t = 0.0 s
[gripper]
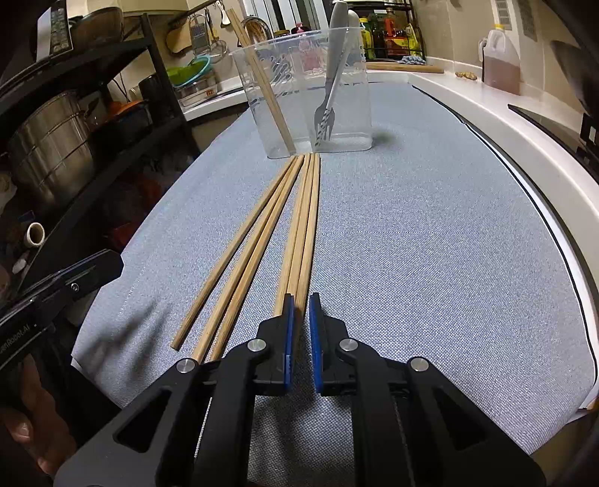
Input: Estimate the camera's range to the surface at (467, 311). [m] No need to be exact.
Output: 0.10 metres
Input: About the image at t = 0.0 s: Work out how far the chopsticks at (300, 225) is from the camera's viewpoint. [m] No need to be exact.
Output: 0.18 metres
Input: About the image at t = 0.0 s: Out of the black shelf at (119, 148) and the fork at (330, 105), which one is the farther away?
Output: the black shelf
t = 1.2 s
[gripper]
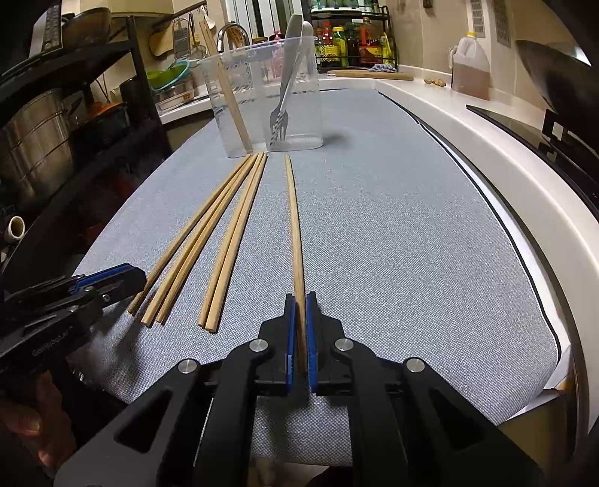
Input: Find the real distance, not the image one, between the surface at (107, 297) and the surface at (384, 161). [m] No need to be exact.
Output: 0.29 metres
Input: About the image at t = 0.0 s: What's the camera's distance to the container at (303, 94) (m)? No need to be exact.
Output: 0.23 metres
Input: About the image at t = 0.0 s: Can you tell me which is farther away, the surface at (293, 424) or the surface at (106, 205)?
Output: the surface at (106, 205)
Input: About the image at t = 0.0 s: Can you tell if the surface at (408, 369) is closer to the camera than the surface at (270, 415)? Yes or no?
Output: yes
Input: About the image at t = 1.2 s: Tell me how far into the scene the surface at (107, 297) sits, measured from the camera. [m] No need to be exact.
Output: 0.11 metres
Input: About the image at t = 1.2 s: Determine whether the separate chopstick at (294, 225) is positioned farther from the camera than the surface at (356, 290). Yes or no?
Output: yes
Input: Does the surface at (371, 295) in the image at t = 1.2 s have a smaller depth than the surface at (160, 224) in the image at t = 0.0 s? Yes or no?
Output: yes
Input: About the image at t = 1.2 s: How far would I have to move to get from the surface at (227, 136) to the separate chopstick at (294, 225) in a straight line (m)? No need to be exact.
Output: 0.20 metres
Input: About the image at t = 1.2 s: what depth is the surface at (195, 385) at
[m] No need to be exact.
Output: 0.06 metres
